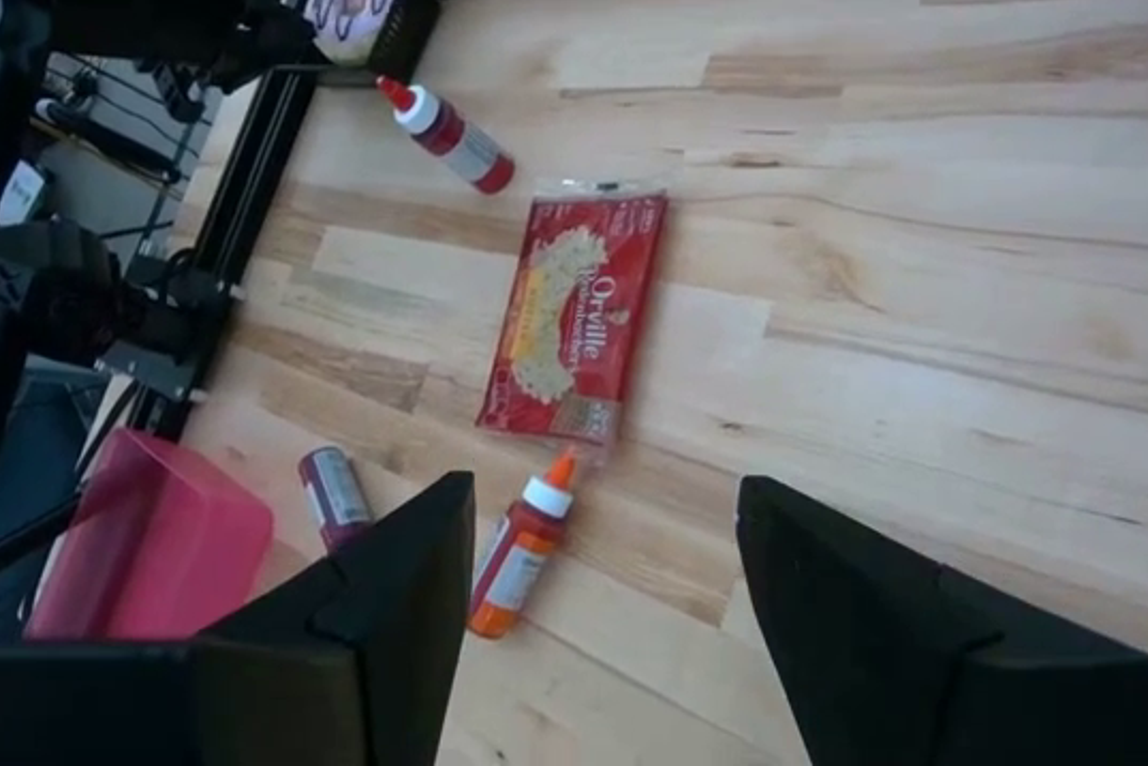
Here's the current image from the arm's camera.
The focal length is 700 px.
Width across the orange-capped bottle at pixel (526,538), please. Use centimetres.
3.2 centimetres
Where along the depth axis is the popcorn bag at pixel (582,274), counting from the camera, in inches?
17.4 inches
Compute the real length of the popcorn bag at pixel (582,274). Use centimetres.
17.0 centimetres
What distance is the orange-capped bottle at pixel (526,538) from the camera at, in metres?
0.396 metres
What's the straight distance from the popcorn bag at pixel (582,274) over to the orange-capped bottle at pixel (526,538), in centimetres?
16.7 centimetres
